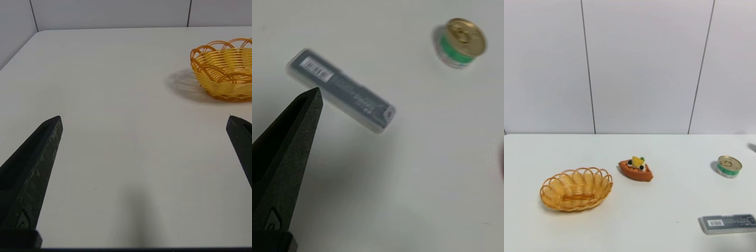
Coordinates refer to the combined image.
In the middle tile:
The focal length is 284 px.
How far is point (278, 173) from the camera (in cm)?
7.7
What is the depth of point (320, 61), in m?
0.314
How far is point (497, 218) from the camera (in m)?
0.330
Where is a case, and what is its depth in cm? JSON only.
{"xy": [340, 89], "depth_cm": 31.0}
